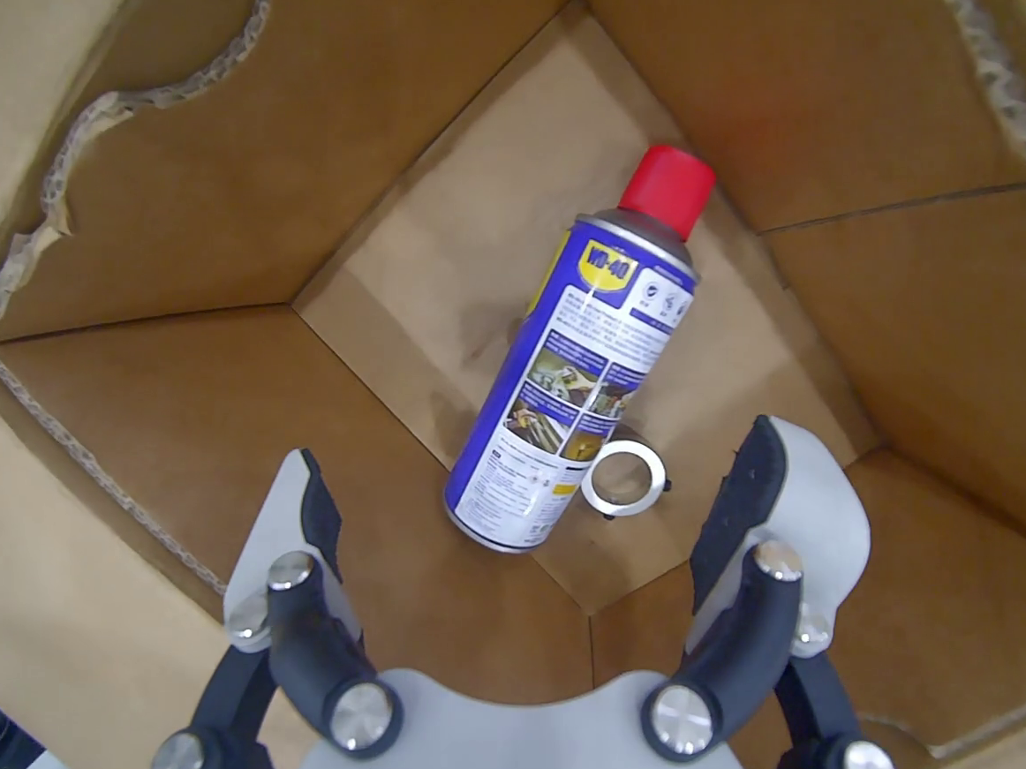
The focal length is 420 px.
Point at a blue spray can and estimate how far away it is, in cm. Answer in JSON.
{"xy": [580, 365], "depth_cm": 17.8}
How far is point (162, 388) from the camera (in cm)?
14.9
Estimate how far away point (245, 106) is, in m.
0.11
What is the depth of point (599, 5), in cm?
17.0
